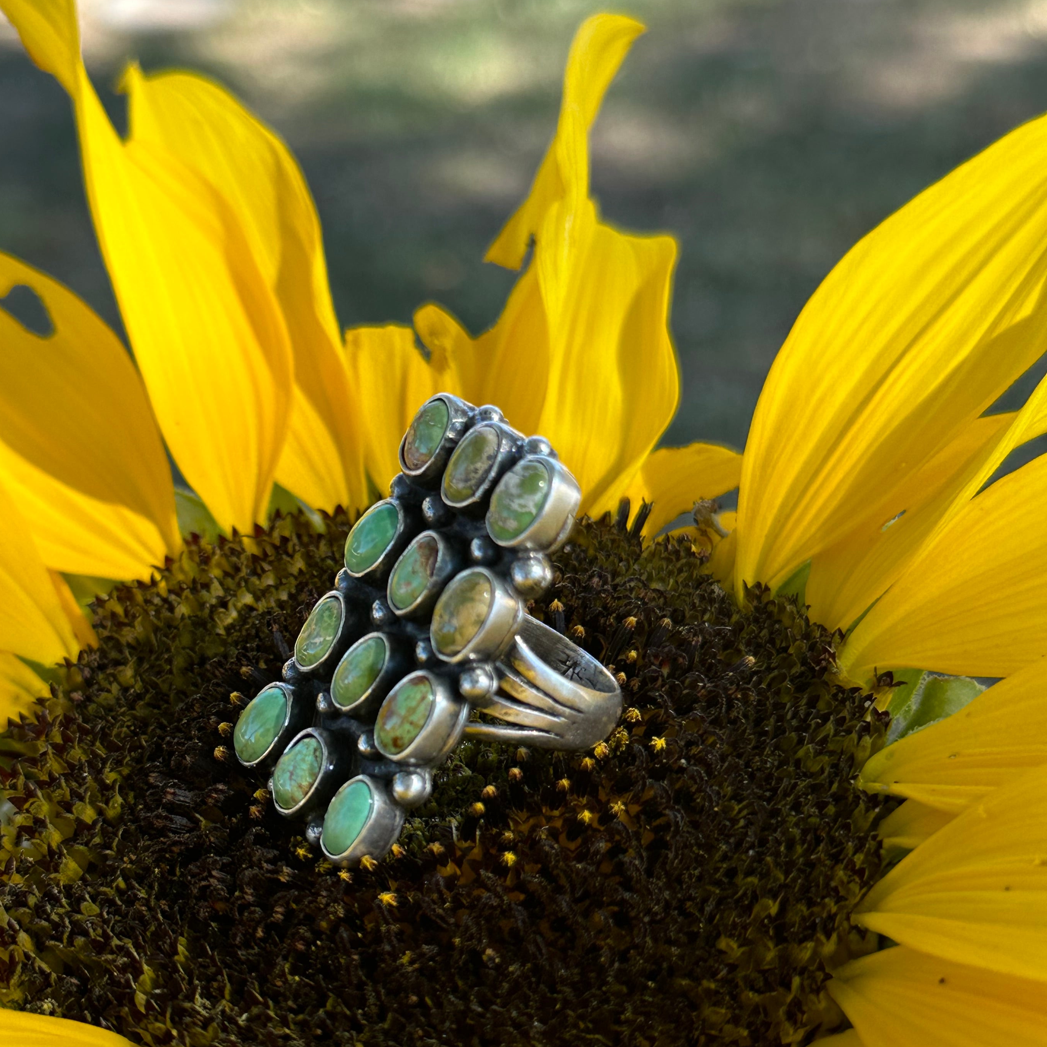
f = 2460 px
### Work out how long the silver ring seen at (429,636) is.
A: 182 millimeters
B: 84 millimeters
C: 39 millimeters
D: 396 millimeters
C

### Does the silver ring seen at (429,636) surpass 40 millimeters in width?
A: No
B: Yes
A

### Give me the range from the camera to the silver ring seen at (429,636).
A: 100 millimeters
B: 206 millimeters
B

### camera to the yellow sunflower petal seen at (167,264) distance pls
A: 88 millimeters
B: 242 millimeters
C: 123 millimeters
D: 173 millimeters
B

